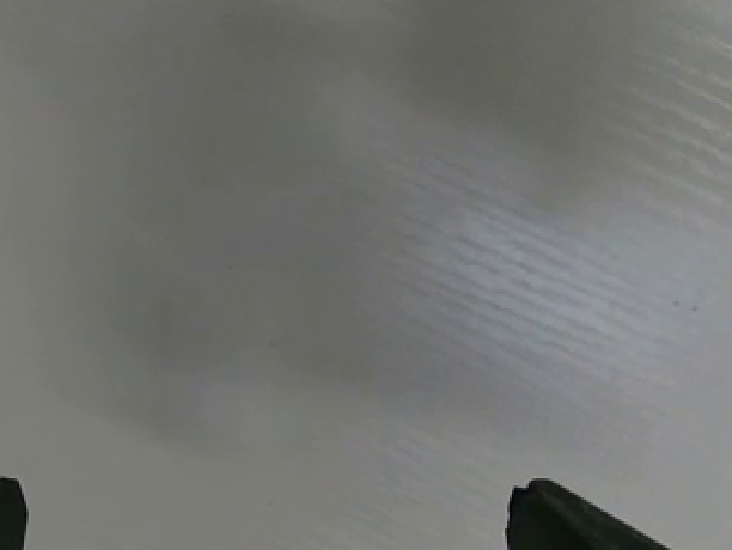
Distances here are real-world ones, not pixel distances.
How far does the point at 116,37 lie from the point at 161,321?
6.3 cm

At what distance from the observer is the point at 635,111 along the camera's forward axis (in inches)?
6.91

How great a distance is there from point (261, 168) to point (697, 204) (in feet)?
0.271

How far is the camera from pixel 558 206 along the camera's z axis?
0.185 m

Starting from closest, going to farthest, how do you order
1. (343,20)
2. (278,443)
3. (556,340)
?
(343,20), (556,340), (278,443)

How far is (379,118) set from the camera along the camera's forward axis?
0.598ft

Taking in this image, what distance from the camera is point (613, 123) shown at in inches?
6.96

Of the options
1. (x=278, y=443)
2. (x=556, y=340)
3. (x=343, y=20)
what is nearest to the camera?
(x=343, y=20)

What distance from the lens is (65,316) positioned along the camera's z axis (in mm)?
213

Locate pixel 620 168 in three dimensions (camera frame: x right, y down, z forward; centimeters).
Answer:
(4.6, -1.9, 18.0)

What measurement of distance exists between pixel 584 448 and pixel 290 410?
66mm

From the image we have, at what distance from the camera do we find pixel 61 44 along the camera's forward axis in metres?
0.184

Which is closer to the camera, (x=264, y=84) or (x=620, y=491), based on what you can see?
(x=264, y=84)

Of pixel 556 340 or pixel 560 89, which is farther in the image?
pixel 556 340

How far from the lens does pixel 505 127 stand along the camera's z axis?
7.08 inches

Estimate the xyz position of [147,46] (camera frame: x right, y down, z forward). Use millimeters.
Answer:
(-42, -44, 182)

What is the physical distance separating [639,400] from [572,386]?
14 mm

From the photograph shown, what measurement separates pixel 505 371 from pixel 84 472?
0.363 ft

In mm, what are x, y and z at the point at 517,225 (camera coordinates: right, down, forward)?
(29, -9, 188)

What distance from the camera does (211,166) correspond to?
0.191 metres

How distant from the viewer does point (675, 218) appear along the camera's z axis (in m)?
0.183
